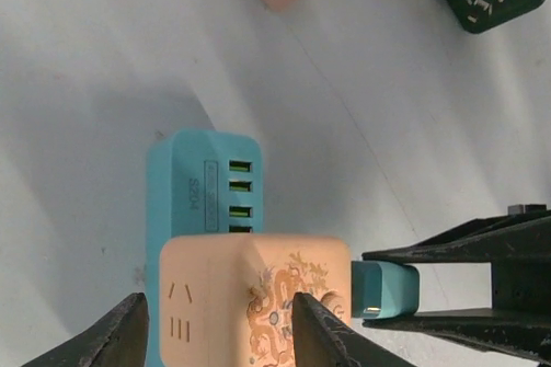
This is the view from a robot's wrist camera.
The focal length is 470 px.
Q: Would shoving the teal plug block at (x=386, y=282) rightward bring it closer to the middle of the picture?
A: No.
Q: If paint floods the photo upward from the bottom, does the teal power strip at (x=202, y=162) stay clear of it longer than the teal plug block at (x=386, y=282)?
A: Yes.
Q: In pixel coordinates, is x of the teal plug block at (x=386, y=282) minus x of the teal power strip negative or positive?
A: Positive.
